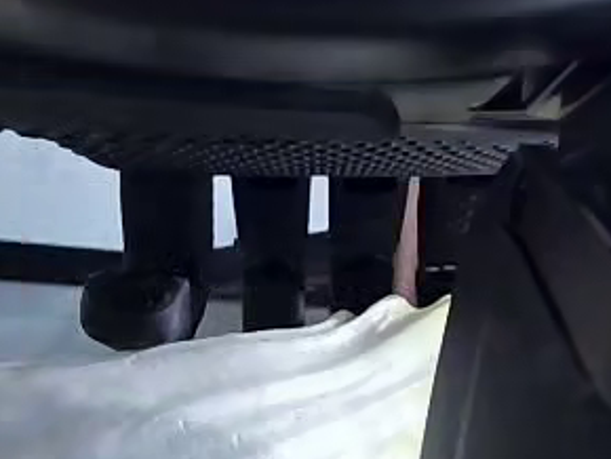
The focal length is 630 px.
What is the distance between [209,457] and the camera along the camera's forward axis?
9.7cm

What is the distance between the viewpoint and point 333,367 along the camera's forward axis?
108 mm

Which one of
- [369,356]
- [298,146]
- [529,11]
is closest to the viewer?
[529,11]

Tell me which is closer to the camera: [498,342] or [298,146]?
[498,342]

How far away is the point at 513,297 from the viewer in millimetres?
53

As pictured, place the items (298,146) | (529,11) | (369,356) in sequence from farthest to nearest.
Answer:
(369,356), (298,146), (529,11)

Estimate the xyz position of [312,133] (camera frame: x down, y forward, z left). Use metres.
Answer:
(-0.010, 0.067, -0.001)

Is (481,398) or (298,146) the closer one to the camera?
(481,398)

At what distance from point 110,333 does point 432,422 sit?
6.5 centimetres

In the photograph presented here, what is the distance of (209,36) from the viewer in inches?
1.99

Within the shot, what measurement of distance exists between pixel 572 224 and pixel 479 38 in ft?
0.05

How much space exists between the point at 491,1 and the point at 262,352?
0.247 feet

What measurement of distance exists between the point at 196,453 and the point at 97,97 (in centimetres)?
6.1

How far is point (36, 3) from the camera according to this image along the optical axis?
4.9 cm

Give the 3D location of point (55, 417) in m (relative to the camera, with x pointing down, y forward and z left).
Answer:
(0.030, 0.097, 0.039)

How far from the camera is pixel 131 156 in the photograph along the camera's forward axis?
0.285 feet

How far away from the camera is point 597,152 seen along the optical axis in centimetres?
5.4

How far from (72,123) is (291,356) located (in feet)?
0.19

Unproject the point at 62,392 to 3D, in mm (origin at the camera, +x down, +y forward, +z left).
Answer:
(27, 100, 39)

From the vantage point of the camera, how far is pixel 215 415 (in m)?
0.10

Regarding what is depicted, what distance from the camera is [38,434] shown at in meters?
0.10
